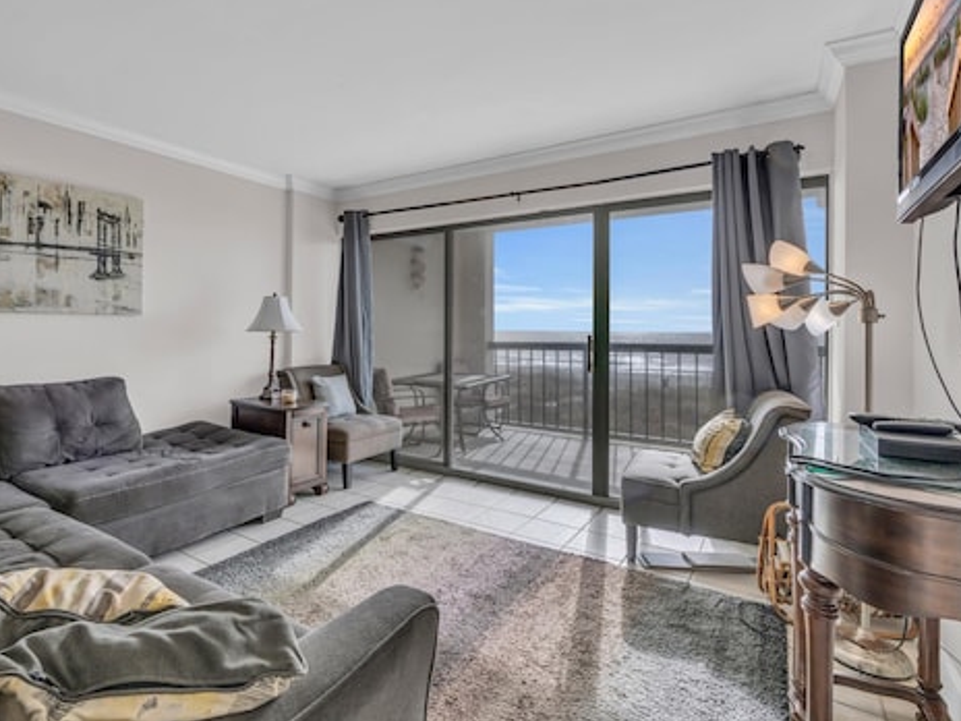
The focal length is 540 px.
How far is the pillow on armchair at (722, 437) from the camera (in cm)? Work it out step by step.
Endpoints: (734, 410), (697, 468)
Real size: about 34.8 cm
Size in the image = sqrt((734 - 697)^2 + (468 - 410)^2) = 69 px
Distance = focal length * real size / size in the image = 540 * 34.8 / 69 = 272.3 cm
